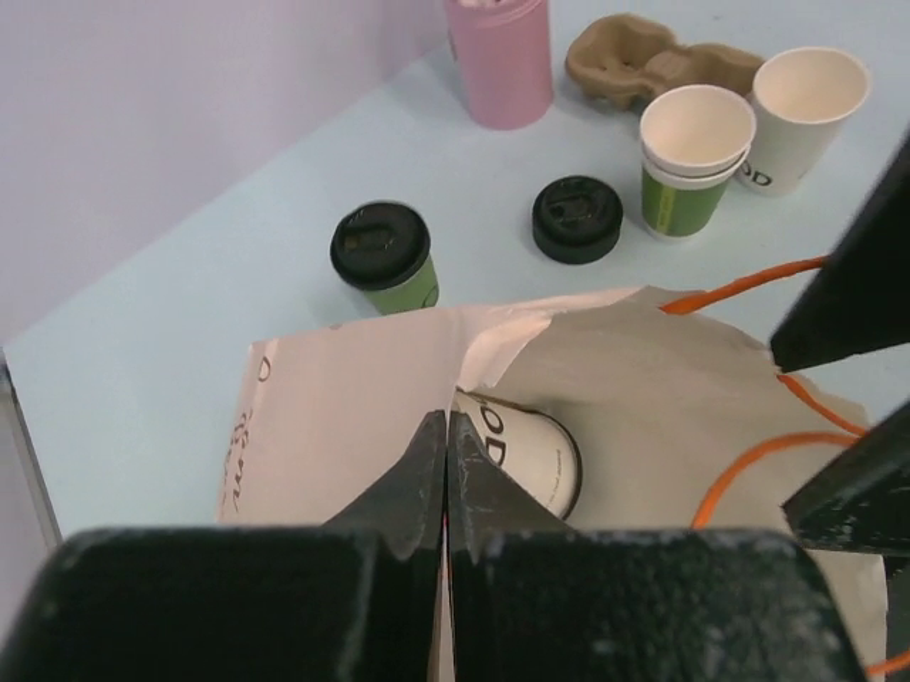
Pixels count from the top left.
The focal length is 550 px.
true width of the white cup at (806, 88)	8.3 cm.
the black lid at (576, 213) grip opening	8.6 cm.
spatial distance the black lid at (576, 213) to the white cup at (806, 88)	22.9 cm.
